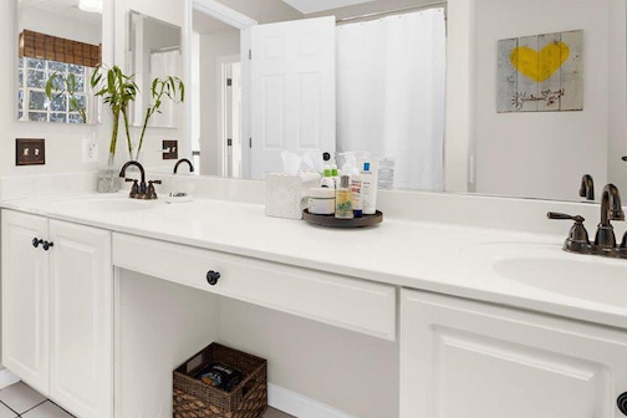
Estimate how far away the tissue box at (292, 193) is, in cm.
145.6
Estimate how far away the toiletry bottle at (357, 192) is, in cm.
130.3
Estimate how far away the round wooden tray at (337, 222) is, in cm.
126.4
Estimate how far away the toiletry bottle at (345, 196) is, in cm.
127.5
